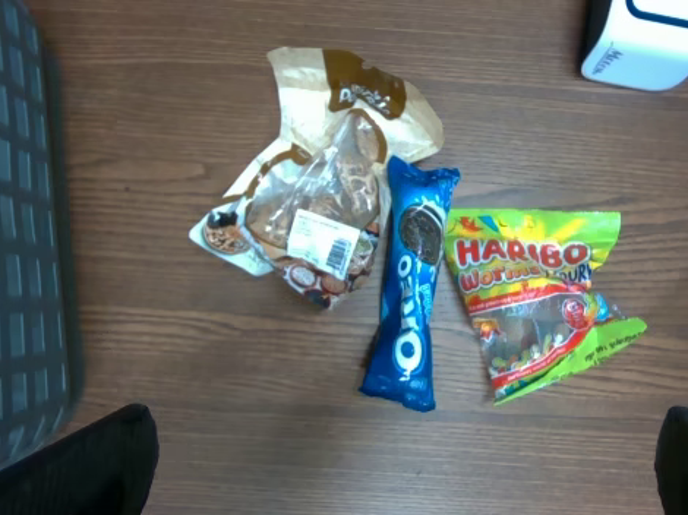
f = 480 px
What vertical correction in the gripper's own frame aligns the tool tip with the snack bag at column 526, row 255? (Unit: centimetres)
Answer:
Down: 9.2cm
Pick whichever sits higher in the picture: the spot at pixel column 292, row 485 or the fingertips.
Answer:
The fingertips
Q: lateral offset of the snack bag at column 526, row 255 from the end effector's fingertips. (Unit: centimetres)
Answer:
Right: 10.3cm
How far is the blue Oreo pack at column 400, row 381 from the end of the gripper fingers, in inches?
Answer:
10.6in
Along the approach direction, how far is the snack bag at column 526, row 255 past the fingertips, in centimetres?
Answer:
28.3cm
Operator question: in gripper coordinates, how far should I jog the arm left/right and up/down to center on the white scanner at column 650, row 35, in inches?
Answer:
Right: 7.7in / up: 2.8in
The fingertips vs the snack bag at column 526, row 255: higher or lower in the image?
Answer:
Lower
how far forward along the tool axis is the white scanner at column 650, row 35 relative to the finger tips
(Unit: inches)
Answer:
13.4in
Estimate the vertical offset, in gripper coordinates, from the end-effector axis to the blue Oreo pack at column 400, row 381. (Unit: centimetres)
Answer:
Down: 16.5cm
